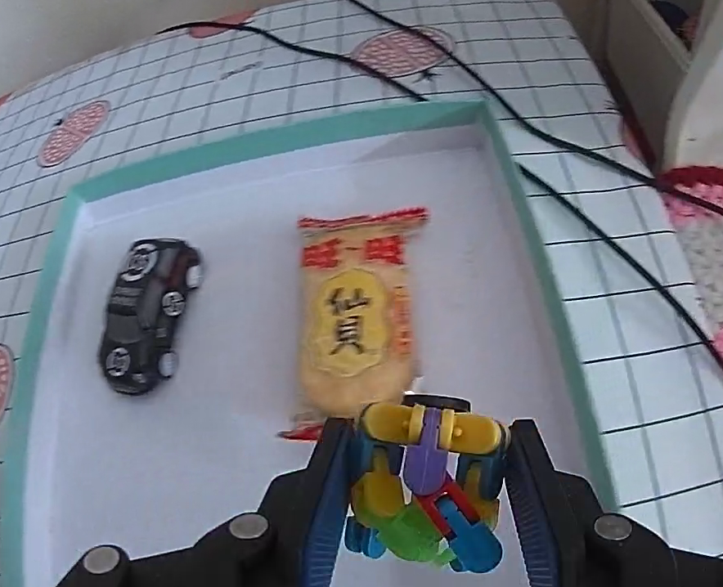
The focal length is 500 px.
* **depth to the spot at 260,183:** 257 mm
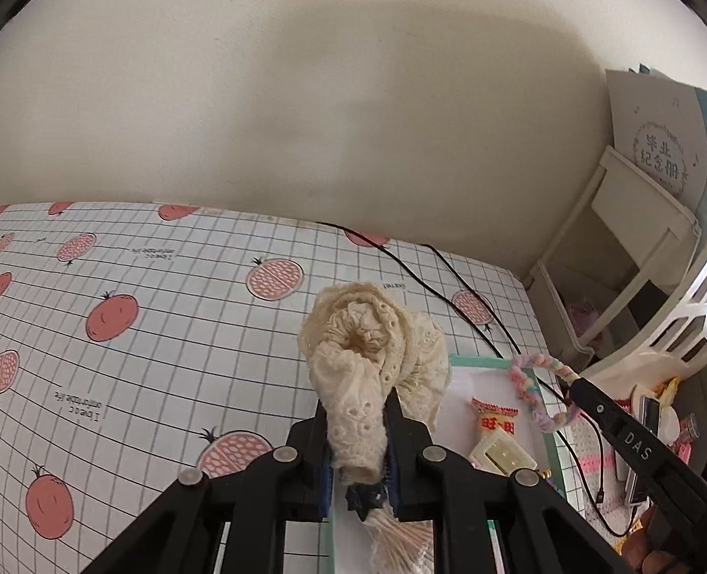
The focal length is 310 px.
* **depth to the spot at 386,110:** 394 mm
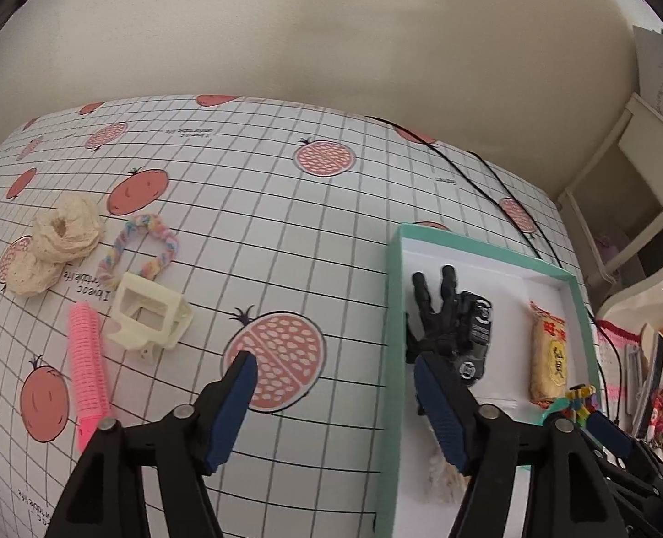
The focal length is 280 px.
* **depth to the spot at 391,271:** 210 mm
